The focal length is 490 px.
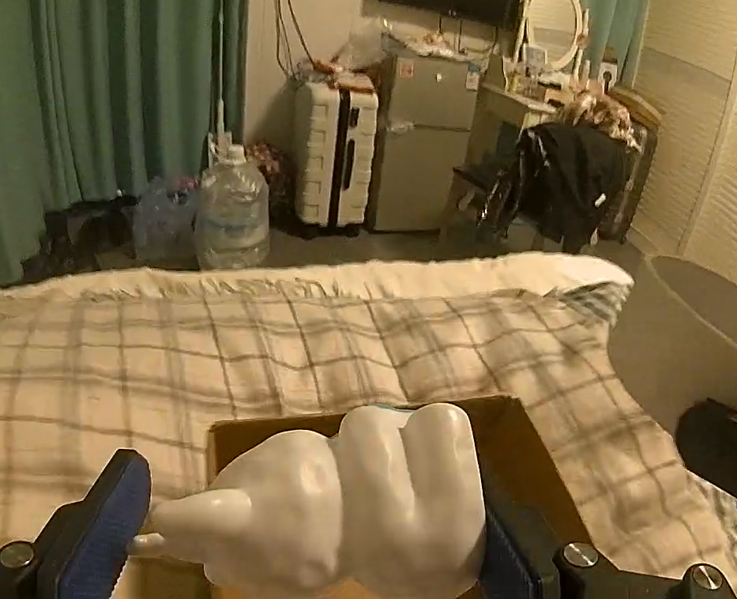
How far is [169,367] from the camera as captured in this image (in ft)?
1.270

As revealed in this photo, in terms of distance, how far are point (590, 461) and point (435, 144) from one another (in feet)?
5.898

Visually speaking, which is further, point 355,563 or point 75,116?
point 75,116

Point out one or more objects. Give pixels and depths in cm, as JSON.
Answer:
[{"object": "plaid bed", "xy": [79, 359], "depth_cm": 35.2}, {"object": "white fist-shaped figurine", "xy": [355, 502], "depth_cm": 8.7}]

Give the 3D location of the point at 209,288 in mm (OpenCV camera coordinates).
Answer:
(-213, -17, 630)

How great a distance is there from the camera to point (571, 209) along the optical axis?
1385 millimetres

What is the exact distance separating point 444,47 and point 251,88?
88.7 centimetres

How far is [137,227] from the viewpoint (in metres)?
1.707

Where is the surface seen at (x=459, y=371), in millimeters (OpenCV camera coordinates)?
(91, 70, 474)

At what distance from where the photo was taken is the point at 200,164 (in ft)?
7.117

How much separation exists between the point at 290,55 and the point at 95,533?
222.9 centimetres

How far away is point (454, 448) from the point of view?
3.67 inches

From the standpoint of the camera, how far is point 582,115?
55.58 inches

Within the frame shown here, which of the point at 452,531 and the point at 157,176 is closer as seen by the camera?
the point at 452,531

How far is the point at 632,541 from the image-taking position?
321 millimetres

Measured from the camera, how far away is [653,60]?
2.286 meters

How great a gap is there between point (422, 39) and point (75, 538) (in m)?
2.347

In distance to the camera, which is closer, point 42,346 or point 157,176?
point 42,346
